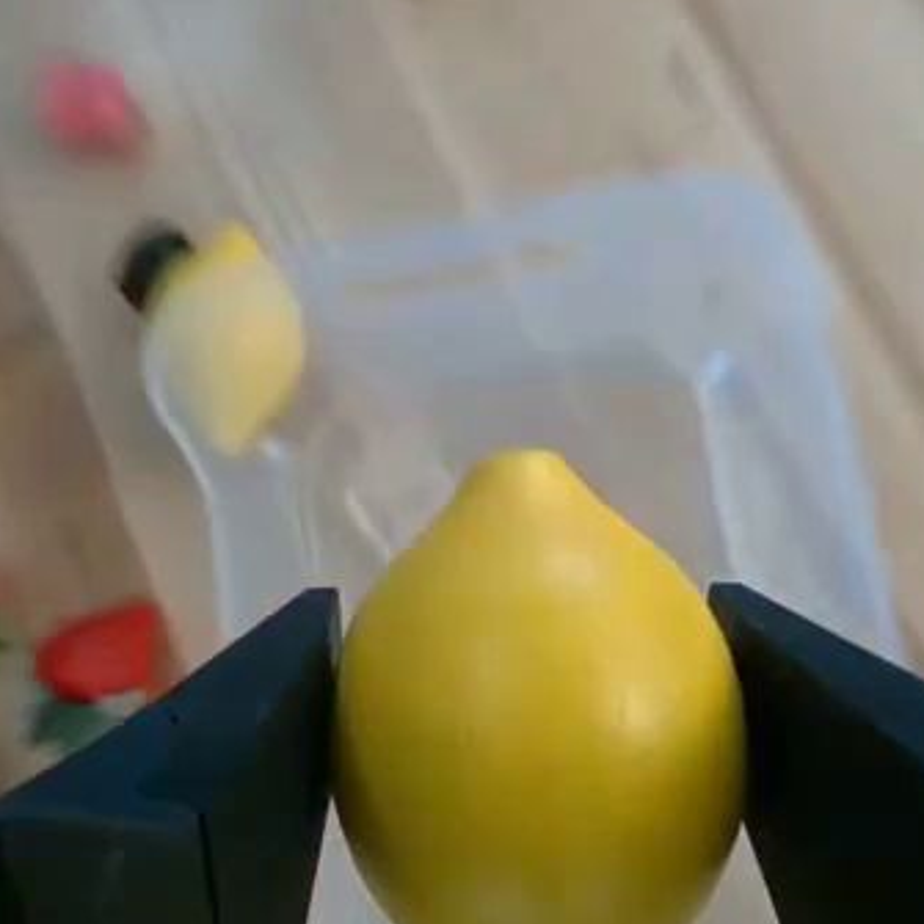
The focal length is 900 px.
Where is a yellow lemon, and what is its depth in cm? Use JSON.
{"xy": [536, 699], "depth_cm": 7.7}
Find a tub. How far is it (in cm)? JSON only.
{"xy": [762, 448], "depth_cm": 25.5}
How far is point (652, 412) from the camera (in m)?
0.26
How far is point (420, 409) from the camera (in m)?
0.27
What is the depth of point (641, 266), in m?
0.27
